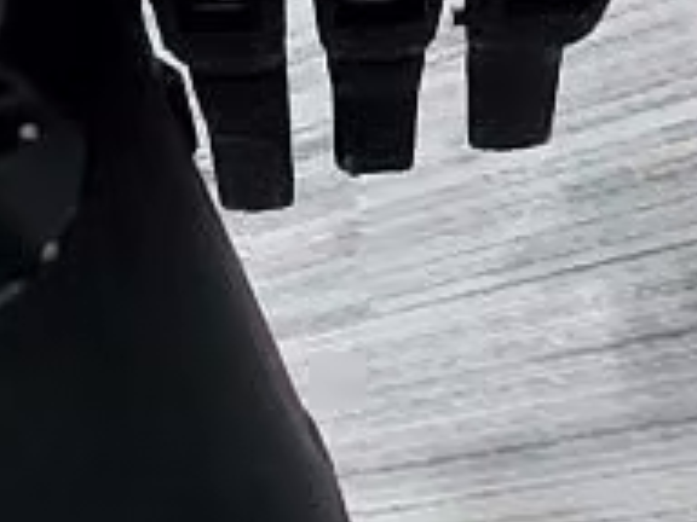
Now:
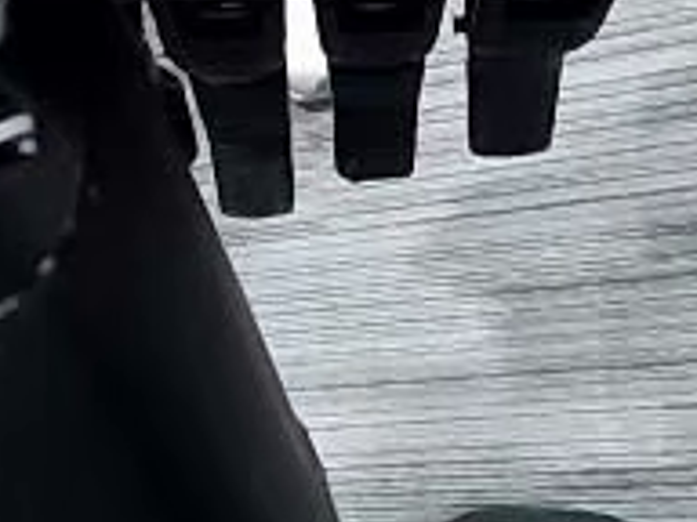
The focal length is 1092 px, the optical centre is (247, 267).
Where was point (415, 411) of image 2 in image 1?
[478, 484]
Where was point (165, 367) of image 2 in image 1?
on the gripper
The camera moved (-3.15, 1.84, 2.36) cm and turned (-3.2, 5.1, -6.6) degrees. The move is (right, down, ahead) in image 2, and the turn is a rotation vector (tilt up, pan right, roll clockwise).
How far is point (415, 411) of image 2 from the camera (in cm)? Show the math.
Match in image 1: (478, 484)
Lens distortion: small
With the camera's turn undone = (478, 484) rotated by (3.2, -5.1, 6.6) degrees = (354, 438)
Disparity in x = 354 - 415 = -61 px
Pixels from centre = 354 - 247 = 107 px
Depth = (focal length · move right - pixels from centre · move ahead) / disparity = (1092 · (-3.15) - 107 · 2.36) / (-61) = (-3439.8 - 252.52) / (-61) = -3692.32 / (-61) = 60.5 cm
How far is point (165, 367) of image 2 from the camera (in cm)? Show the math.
Match in image 1: it moves with the camera, so can't triangulate
Depth by eye ≈ 6.7 cm
